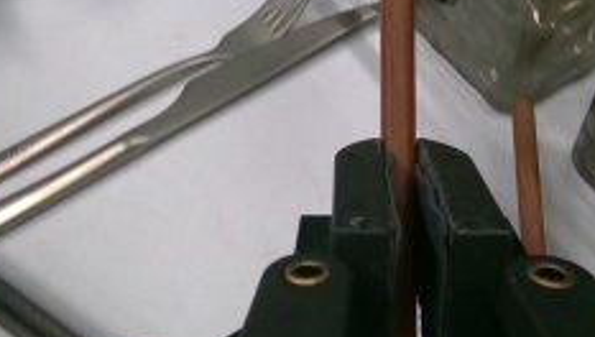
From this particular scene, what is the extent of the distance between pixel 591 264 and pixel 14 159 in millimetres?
225

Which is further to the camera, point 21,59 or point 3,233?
point 21,59

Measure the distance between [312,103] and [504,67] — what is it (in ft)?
0.26

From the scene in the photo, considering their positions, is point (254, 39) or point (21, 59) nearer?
point (254, 39)

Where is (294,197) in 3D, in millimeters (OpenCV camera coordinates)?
(0, 11, 206)

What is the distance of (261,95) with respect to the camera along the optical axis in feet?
0.78

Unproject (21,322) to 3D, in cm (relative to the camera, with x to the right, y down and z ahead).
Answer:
(-8.9, 5.0, 19.0)

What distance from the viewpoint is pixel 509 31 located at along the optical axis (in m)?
0.17

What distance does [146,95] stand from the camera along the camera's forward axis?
248 mm

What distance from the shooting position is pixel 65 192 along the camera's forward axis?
226 mm

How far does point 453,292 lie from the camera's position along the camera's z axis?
70mm

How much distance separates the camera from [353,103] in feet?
0.73

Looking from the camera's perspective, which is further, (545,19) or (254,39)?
(254,39)

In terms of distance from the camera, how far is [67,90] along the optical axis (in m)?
0.26

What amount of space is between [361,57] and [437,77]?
3.5 cm

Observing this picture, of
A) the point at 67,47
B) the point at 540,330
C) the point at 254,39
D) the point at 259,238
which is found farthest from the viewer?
the point at 67,47

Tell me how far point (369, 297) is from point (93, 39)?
0.819ft

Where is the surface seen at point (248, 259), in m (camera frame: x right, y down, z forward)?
(-0.016, 0.031, 0.197)

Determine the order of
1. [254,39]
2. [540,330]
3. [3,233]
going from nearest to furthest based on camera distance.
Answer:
1. [540,330]
2. [3,233]
3. [254,39]

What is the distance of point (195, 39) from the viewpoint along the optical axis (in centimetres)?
26.5

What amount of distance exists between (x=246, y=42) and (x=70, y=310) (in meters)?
0.13

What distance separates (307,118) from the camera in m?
0.23

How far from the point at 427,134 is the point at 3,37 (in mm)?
225
